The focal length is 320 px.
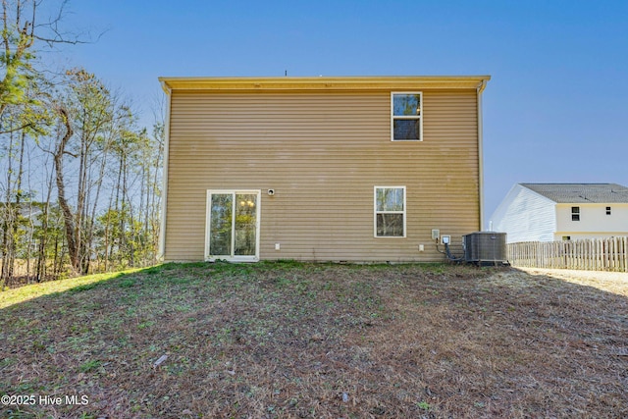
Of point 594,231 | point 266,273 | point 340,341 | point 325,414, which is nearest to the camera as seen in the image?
point 325,414

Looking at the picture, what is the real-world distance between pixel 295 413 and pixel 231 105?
294 inches

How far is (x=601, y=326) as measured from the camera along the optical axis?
12.2ft

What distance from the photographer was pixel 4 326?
3916 millimetres

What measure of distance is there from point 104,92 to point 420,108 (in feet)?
29.7

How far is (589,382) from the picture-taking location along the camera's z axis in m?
2.61

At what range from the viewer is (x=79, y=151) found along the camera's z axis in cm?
943

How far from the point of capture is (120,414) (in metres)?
2.29

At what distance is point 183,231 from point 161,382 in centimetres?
568

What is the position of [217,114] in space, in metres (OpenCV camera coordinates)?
(-2.45, -2.42, 8.22)

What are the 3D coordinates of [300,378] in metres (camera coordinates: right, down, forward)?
(-0.11, 1.41, 2.70)

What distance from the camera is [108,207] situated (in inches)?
408

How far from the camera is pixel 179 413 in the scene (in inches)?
90.2

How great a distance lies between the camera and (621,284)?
5.58m

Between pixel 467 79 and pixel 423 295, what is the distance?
18.6 feet

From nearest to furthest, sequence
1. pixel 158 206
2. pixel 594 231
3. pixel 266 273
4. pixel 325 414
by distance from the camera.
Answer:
pixel 325 414
pixel 266 273
pixel 158 206
pixel 594 231

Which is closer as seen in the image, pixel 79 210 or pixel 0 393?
pixel 0 393

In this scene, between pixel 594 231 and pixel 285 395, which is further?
pixel 594 231

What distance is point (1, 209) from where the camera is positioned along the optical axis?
781 cm

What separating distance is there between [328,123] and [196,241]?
436 cm

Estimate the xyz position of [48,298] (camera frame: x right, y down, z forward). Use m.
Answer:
(-4.18, 1.41, 5.11)

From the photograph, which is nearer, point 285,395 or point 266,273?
point 285,395

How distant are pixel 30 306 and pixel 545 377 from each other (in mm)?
6353
